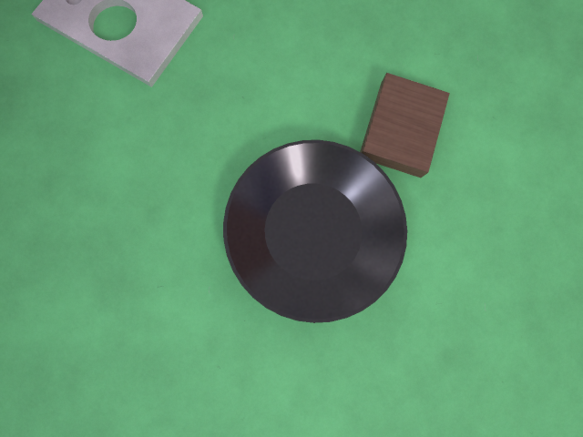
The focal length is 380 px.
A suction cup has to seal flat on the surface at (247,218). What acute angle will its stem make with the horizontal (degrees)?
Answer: 55
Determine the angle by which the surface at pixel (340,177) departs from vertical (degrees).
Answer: 61
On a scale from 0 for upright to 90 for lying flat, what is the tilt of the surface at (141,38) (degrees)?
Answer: 90
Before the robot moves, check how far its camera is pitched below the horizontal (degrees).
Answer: 80
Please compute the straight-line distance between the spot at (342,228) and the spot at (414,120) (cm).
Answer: 11.8
